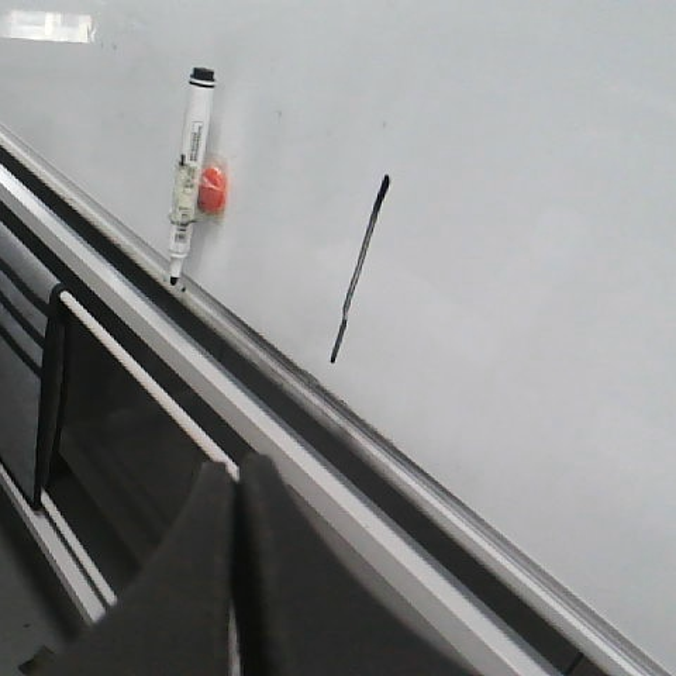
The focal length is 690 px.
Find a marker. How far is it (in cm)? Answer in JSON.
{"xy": [197, 119], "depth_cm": 40.4}
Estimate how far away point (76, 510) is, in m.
0.723
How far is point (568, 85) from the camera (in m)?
0.260
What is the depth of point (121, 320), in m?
0.567
